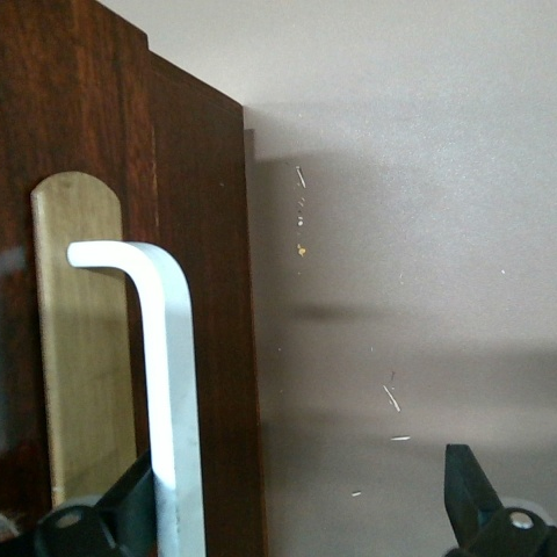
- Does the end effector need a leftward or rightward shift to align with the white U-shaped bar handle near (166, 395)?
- left
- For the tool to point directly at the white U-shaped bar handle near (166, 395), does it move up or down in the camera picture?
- up
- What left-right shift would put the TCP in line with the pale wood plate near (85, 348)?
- left 7.0 cm
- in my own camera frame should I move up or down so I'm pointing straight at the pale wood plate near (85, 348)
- up
